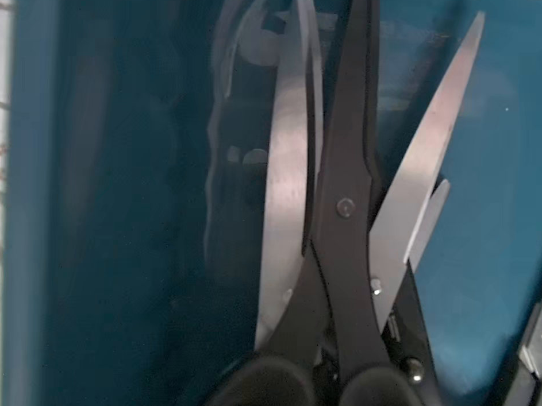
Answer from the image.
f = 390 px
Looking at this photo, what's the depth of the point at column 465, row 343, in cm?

11.3

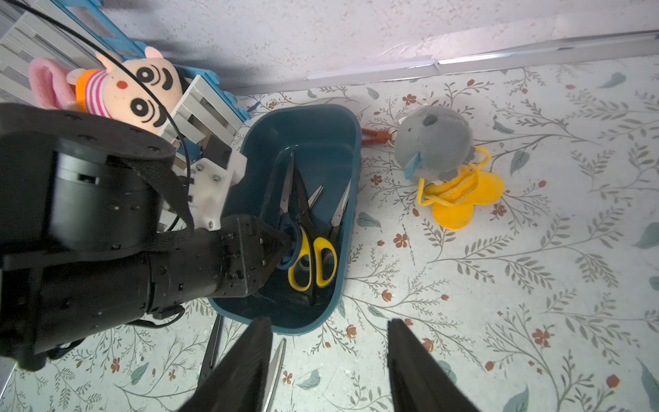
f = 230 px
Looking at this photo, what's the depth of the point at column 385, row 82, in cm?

36.4

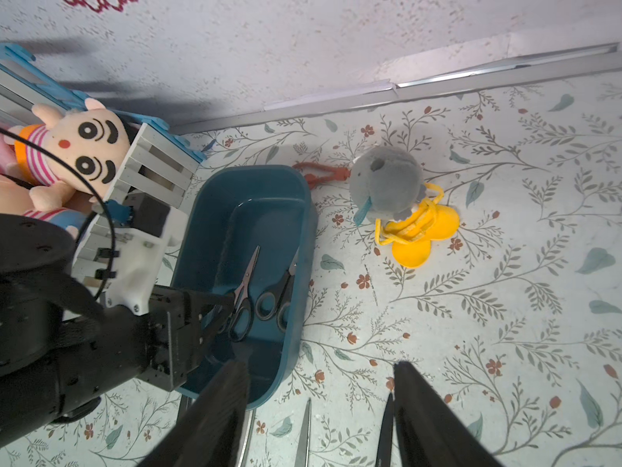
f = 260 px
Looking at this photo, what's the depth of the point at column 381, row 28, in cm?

33.5

